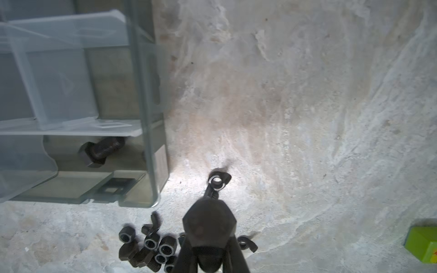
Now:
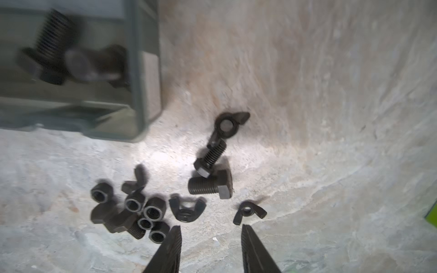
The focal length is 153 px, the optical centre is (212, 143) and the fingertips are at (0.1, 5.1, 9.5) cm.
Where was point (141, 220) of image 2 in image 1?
[157, 256]
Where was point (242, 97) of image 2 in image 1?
[226, 160]
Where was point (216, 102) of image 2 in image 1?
[208, 164]
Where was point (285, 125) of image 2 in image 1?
[262, 177]
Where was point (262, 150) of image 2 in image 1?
[248, 196]
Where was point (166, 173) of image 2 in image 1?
[175, 216]
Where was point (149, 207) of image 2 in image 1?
[163, 245]
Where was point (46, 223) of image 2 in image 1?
[83, 260]
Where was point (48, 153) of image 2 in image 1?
[88, 206]
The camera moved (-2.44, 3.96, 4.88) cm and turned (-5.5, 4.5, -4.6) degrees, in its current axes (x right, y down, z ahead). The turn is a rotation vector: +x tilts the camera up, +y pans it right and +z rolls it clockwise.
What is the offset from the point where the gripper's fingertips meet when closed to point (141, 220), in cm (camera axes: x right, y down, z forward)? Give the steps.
Same point in image 1: (157, 256)
Lens distortion: small, but non-square pixels can throw off triangulation
Estimated depth ≈ 18.4 cm
Right of the camera ≈ -8.5 cm
Down from the camera ≈ 8.6 cm
Offset = (right, down, depth) - fingertips = (-8.5, 8.6, 18.4) - (0.1, 5.1, 9.5) = (-8.6, 3.5, 8.9) cm
Would the fingertips close on that exact spot? no
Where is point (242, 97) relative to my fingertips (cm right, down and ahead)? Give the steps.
Same point in image 1: (226, 160)
Lens distortion: small, but non-square pixels can throw off triangulation
Estimated depth ≈ 13.4 cm
Right of the camera ≈ 2.6 cm
Down from the camera ≈ -3.8 cm
Offset = (right, down, depth) - fingertips = (2.6, -3.8, 13.4) - (0.1, 5.1, 9.5) = (2.5, -8.9, 3.9) cm
Would the fingertips close on that exact spot? no
